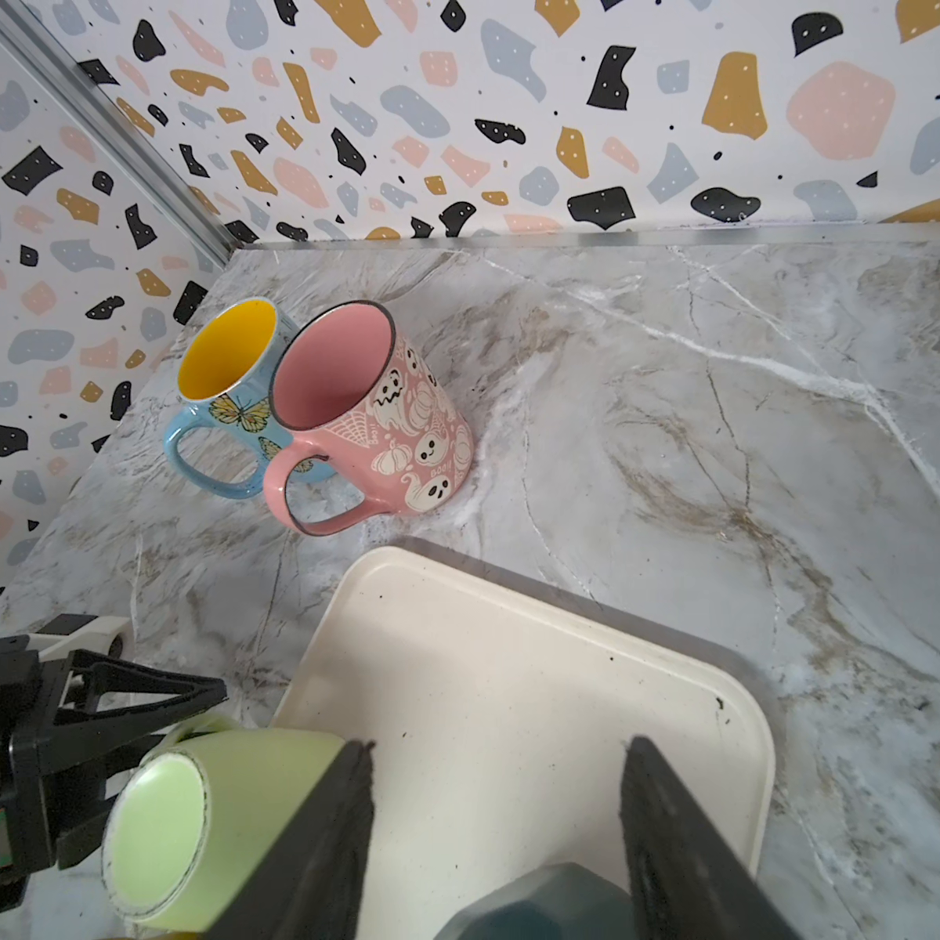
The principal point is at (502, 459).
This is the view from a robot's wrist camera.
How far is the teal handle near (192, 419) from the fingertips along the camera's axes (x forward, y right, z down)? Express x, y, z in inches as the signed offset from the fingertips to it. (10.6, -8.2, -3.1)
